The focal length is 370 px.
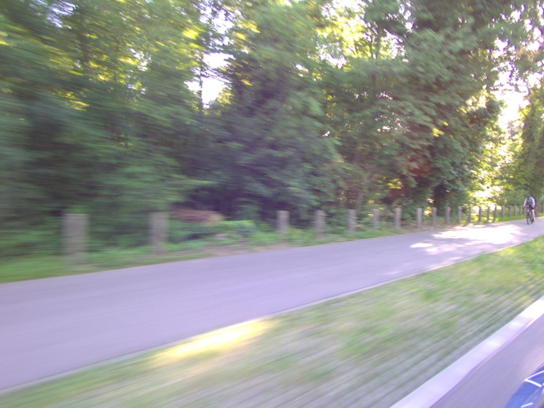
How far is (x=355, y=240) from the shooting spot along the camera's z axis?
11.2 m

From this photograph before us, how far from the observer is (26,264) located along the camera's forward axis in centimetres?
579

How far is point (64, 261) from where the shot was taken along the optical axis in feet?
20.6

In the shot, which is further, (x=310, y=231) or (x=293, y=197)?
(x=310, y=231)

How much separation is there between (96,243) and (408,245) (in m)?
8.14

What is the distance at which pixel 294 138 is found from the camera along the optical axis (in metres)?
10.6

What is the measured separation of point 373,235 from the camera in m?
12.6

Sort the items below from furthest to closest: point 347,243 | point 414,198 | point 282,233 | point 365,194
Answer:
point 414,198 > point 365,194 > point 347,243 > point 282,233

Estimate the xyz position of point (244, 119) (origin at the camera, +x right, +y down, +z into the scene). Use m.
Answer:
(-0.90, -2.60, 11.68)

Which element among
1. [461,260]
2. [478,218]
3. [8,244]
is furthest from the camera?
[478,218]

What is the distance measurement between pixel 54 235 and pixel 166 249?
2320mm

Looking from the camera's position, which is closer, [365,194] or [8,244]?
[8,244]

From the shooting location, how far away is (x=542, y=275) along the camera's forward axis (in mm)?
7812

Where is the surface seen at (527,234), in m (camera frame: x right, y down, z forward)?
(10.11, 1.15, 15.78)

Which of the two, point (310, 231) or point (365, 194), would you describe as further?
point (365, 194)

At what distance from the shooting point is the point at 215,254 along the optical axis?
7982mm

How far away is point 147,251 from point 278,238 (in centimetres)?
366

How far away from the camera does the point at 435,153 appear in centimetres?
1773

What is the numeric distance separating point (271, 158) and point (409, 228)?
7006mm

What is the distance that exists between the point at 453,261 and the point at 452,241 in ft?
13.0

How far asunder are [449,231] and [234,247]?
1015 cm

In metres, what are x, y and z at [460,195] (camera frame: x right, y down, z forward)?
(10.65, -0.50, 22.23)

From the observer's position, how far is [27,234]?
284 inches
